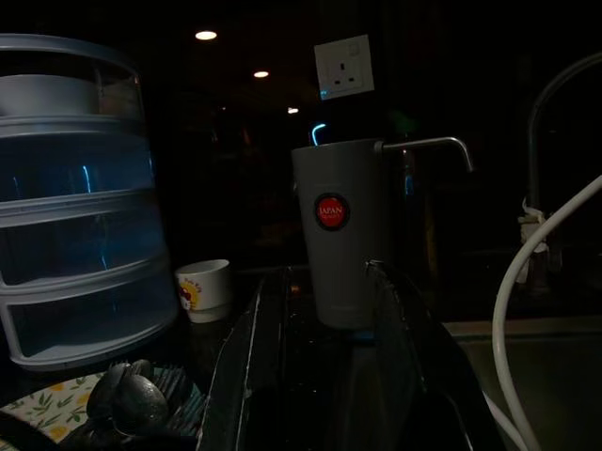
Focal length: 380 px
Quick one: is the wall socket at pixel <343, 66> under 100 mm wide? yes
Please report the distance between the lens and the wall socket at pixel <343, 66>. 0.574 m
